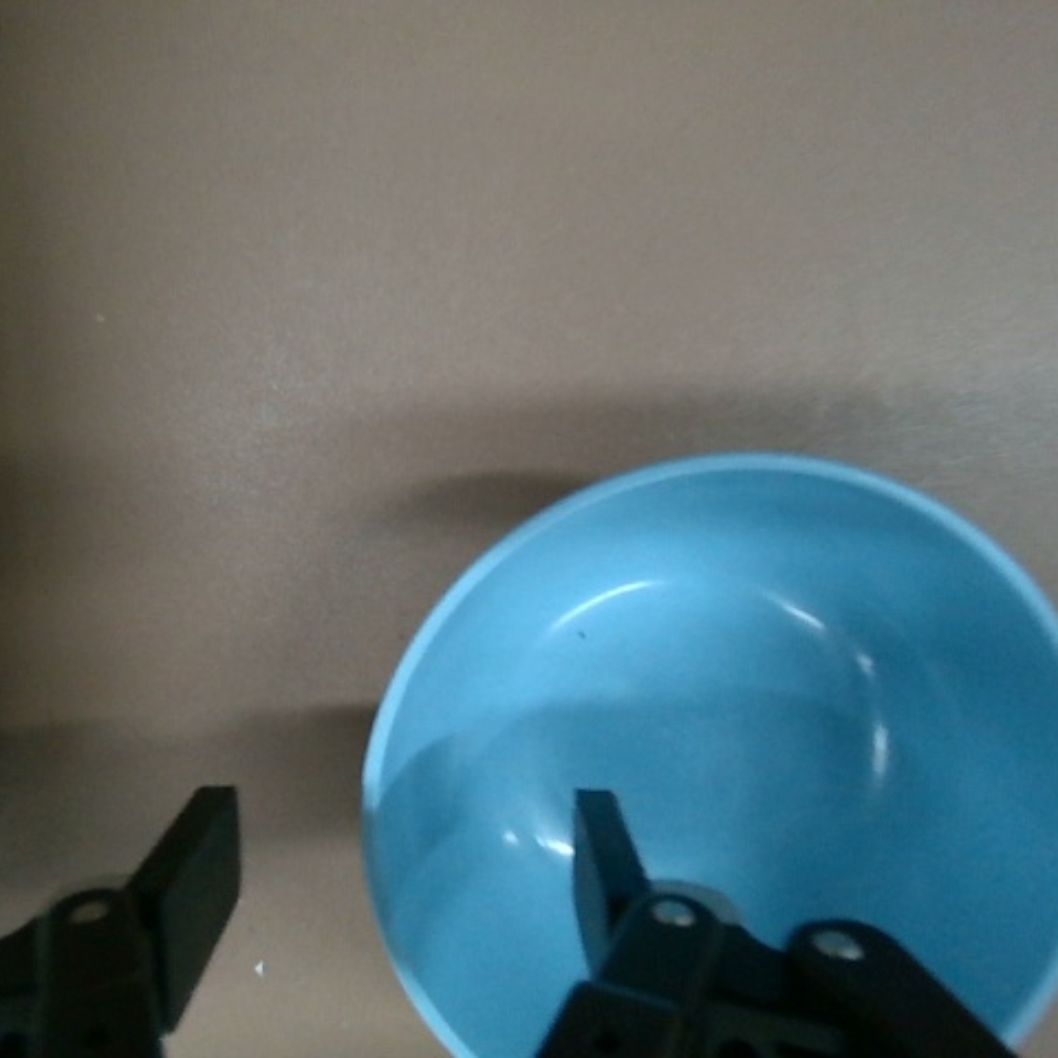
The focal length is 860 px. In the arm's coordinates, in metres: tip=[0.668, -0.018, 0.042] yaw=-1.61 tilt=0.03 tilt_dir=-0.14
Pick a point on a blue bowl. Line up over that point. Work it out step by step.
Blue bowl: pixel (834, 706)
Spot straight below the gripper: (402, 861)
Gap right in the image ≈ 0.094 m
Gap up in the image ≈ 0.021 m
Image right, in the arm's axes = (cos(yaw), sin(yaw)) = (cos(-1.61), sin(-1.61)) = (-0.039, -0.999)
Image up, in the arm's axes = (-sin(yaw), cos(yaw)) = (0.999, -0.039)
Move = gap right × image right + gap up × image up = 0.094 × (-0.039, -0.999) + 0.021 × (0.999, -0.039) = (0.017, -0.095) m
Target = tip + move = (0.668, -0.018) + (0.017, -0.095) = (0.685, -0.113) m
Length of the move = √(0.017² + (-0.095)²) = 0.097 m
Lined up before moving (within 0.02 m)? 0.097 ≥ 0.02, so no
